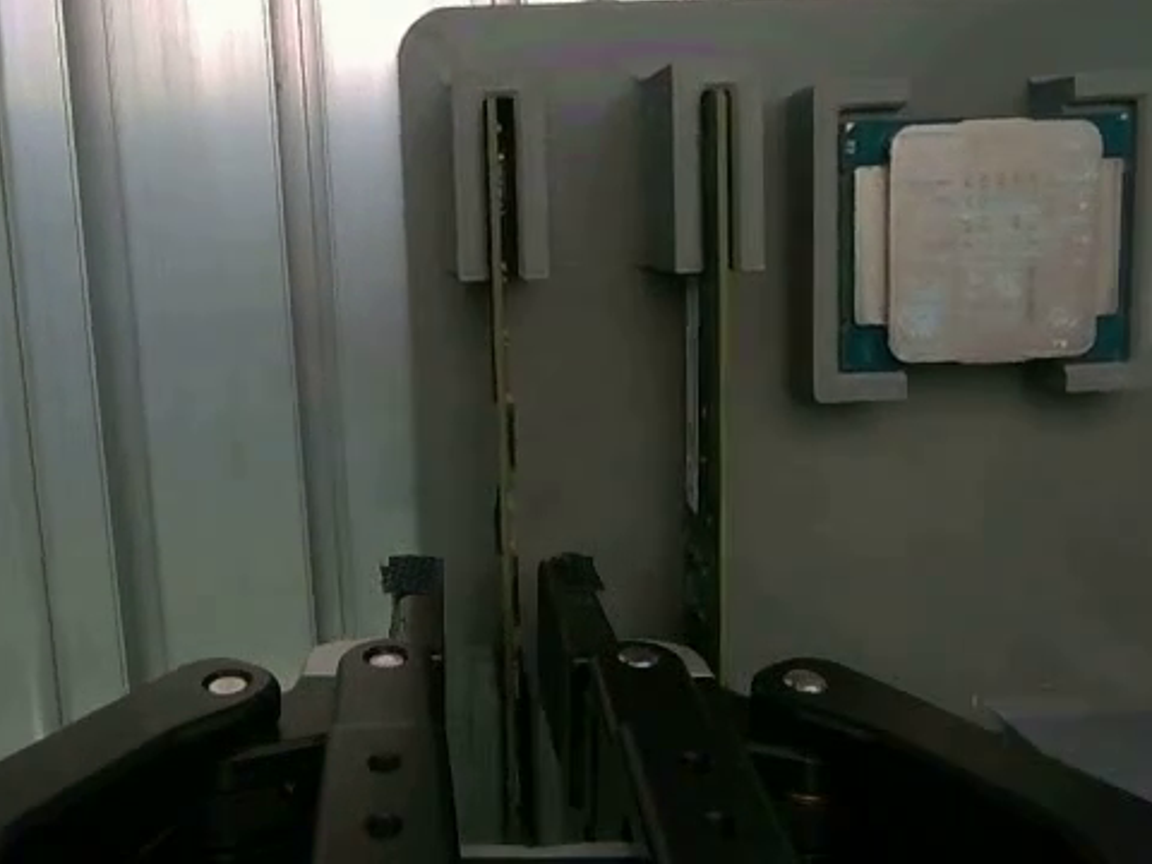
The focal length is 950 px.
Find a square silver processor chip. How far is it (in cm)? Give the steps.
Pixel: (992, 198)
Opposite edges: (996, 121), (996, 361)
Size in pixels = 361 − 121 = 240 px
Physical size ≈ 4.3 cm
Distance from the camera = focal length × physical size ÷ size in pixels = 950 × 4.3 ÷ 240 = 17.0 cm
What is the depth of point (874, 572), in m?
0.186
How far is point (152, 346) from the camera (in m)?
0.188
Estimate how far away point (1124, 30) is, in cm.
17.9
